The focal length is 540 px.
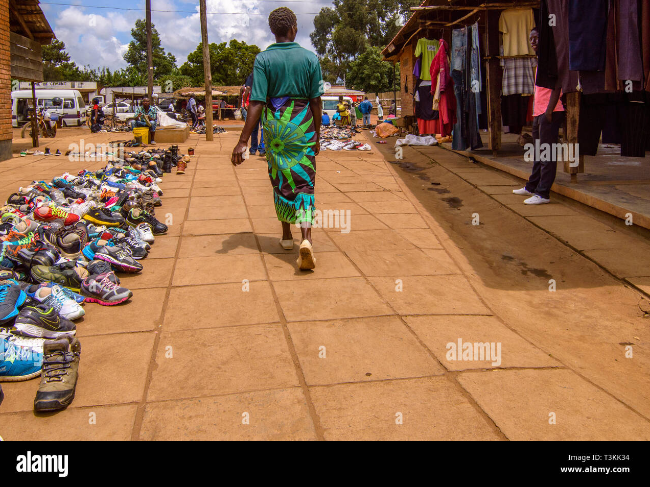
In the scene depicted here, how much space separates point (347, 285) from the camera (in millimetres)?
3915

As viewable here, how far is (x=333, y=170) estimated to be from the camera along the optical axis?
9.41 metres

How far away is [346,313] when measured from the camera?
341 cm

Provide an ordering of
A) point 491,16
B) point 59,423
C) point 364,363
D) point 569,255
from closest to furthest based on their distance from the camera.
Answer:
point 59,423
point 364,363
point 569,255
point 491,16

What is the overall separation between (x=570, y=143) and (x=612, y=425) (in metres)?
4.78

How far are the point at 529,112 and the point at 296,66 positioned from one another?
6423 mm

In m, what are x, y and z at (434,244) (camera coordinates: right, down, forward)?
(1.03, 0.01, 5.12)

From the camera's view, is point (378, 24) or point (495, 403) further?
point (378, 24)

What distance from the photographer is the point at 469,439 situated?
7.00 feet

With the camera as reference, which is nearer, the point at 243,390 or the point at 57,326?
the point at 243,390

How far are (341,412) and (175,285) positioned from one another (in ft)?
6.55

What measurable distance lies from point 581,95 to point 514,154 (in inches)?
127

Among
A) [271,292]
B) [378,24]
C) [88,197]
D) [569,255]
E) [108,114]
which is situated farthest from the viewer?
[378,24]

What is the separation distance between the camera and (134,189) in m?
6.47

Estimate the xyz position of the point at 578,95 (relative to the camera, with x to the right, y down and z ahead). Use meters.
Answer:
(2.88, -1.69, 6.17)

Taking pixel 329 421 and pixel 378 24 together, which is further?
pixel 378 24

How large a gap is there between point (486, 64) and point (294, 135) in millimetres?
6065

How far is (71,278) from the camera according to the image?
365 centimetres

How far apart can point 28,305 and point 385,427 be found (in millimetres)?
2212

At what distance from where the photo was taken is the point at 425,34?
13.1 metres

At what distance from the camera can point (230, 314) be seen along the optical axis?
11.1ft

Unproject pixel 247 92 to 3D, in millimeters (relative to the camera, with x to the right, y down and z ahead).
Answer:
(-1490, -2887, 10346)

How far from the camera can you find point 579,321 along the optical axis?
3755 mm
